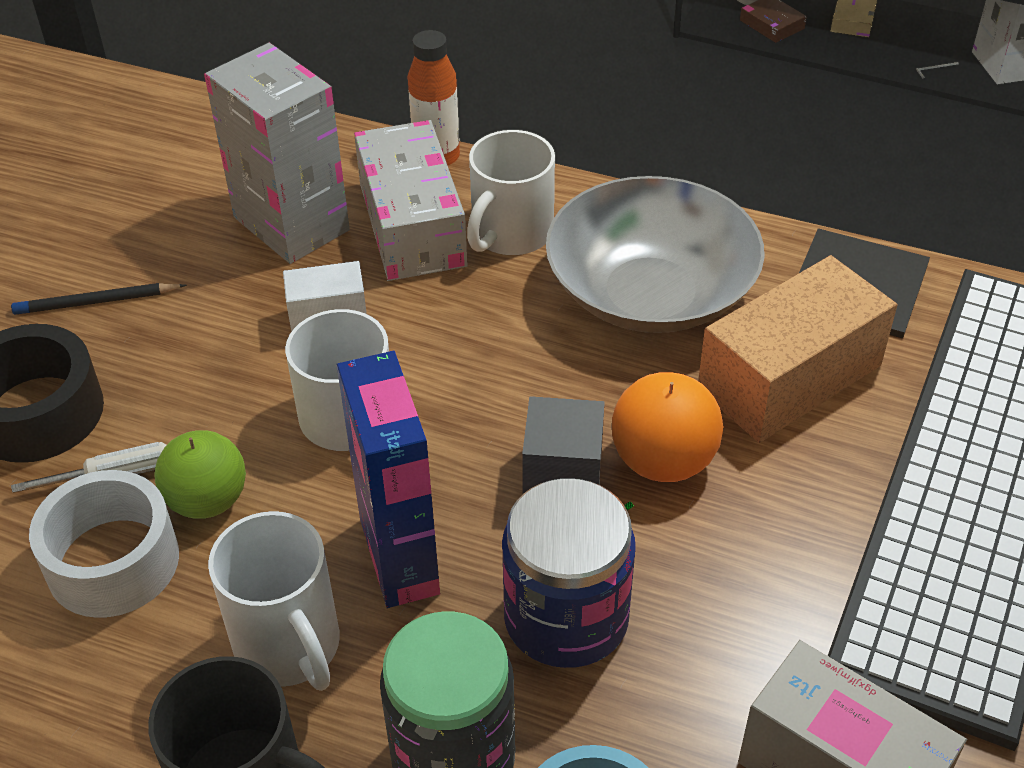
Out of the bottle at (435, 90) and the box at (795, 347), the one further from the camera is the bottle.
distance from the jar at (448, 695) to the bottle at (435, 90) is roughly sixty-three centimetres
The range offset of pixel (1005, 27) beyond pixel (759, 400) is one hundred twenty-nine centimetres.
